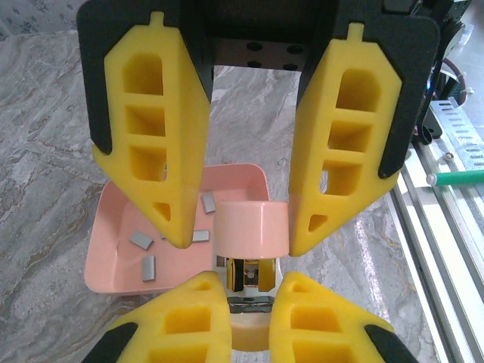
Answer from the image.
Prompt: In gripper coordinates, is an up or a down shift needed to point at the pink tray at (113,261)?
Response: down

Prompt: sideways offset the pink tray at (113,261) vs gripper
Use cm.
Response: left: 14.7

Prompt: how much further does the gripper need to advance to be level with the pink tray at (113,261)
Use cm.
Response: 18.3

